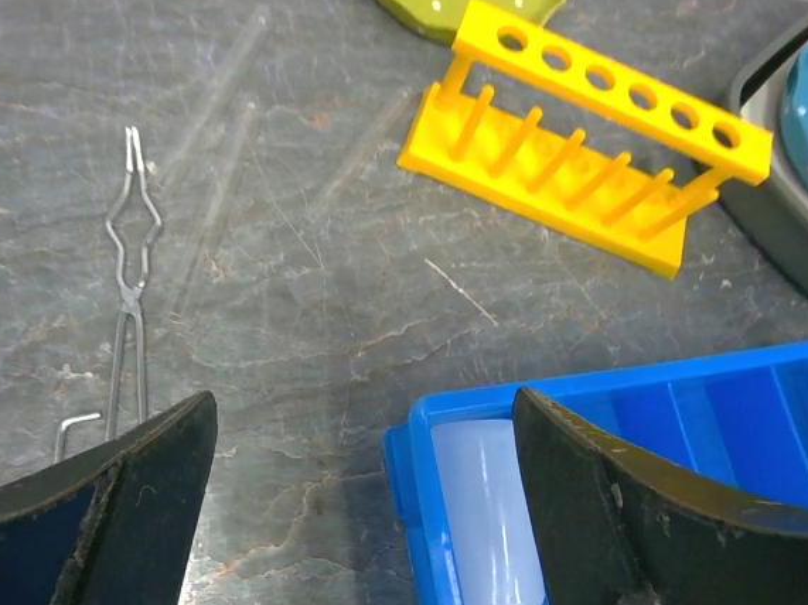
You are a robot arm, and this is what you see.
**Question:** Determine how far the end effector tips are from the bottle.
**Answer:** roughly 19 cm

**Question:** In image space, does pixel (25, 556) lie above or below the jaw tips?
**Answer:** below

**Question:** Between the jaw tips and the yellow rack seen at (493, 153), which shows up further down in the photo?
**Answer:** the jaw tips

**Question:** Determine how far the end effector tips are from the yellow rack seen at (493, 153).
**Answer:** roughly 33 cm

